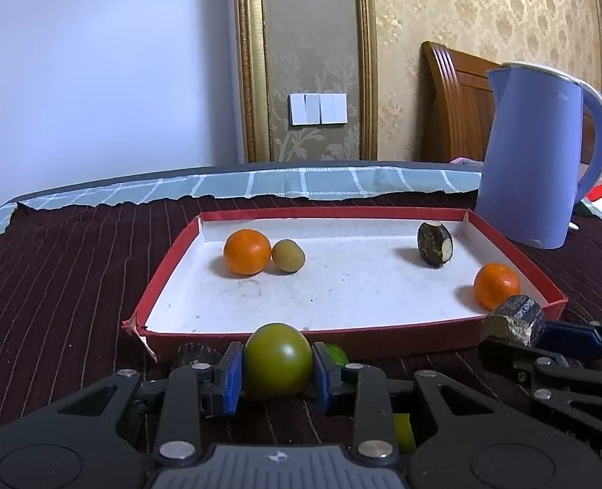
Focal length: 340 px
(1) Figure out whether the surface at <285, 68> or the dark striped tablecloth at <32, 285> is nearer the camera.
Solution: the dark striped tablecloth at <32, 285>
(2) Which is closer to the camera if you compare the surface at <434, 332> and the gilt-framed panel at <307, 59>?
Solution: the surface at <434, 332>
(3) How far from the camera would you say the surface at <8, 226> is, in metres?
Solution: about 0.434 m
(4) Of the surface at <305, 216> and the surface at <372, 308>, which has the smaller depth?
Solution: the surface at <372, 308>
(5) How far away from the viewer does the surface at <511, 151> sit, in metres?
Solution: about 0.356 m
